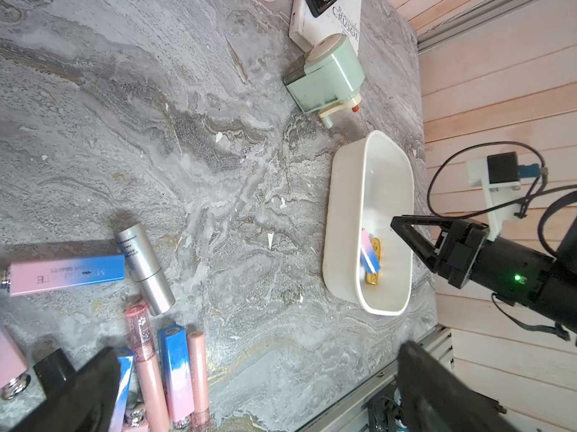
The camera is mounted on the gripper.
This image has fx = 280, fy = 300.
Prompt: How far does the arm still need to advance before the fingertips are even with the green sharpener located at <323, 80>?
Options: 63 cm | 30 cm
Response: 30 cm

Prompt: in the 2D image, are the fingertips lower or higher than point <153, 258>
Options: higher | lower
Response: lower

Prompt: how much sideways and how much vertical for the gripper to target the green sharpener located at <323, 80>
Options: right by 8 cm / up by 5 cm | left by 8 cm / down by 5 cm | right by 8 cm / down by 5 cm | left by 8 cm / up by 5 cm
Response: right by 8 cm / up by 5 cm

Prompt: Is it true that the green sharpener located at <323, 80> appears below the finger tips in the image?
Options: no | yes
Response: no

